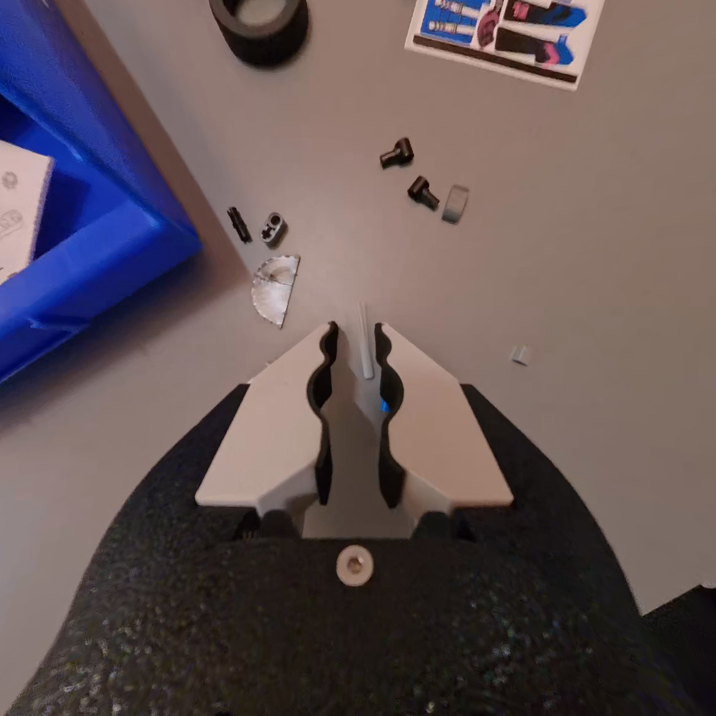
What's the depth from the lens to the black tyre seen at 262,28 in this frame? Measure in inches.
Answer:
5.2 inches
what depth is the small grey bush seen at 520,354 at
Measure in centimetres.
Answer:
15.3 centimetres
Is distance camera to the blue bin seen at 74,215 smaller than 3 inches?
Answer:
no
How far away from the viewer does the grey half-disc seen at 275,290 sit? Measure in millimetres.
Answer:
155 millimetres
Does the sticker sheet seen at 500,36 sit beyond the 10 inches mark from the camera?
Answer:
no
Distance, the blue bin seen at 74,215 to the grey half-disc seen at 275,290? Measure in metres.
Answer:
0.108 metres
